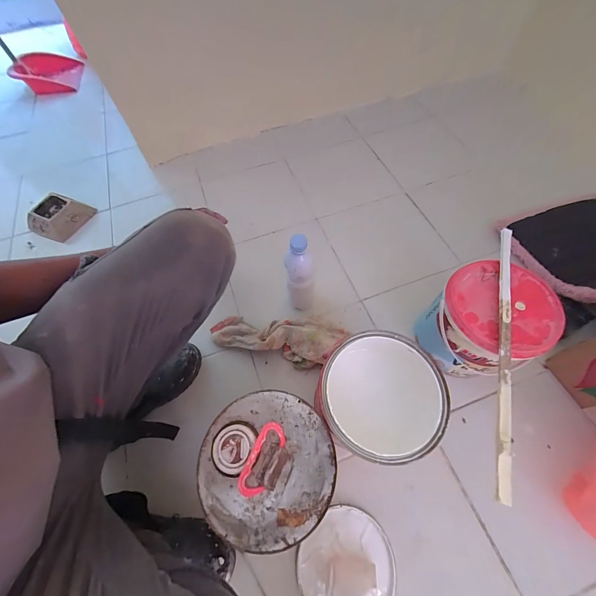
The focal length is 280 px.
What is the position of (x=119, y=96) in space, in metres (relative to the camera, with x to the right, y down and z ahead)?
(-0.495, -0.558, 0.762)

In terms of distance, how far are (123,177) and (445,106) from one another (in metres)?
1.277

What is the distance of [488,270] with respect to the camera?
51.0cm

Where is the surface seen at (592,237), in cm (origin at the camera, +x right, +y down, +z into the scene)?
(74.7, -15.4, 70.2)

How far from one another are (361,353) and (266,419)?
212mm

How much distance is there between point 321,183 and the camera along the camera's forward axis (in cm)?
103.4

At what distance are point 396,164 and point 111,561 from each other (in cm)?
127.5

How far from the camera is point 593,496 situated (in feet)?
1.445

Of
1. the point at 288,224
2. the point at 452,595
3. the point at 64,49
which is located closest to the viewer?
the point at 452,595

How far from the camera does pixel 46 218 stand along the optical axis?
2.718 feet

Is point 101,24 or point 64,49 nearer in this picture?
point 101,24

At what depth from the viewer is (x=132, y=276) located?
0.328m

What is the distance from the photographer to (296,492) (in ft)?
1.110

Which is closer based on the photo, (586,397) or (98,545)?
(98,545)

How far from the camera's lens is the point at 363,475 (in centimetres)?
52.7

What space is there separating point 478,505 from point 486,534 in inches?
1.99

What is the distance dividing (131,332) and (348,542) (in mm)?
500

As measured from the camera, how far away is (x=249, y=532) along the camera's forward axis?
321 millimetres

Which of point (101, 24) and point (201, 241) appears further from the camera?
point (101, 24)

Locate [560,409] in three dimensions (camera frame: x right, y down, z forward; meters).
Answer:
(0.546, 0.231, 0.575)

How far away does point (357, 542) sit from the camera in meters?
0.479

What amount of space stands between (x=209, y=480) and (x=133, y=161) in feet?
3.579

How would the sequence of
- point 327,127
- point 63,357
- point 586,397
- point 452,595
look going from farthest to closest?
1. point 327,127
2. point 586,397
3. point 452,595
4. point 63,357
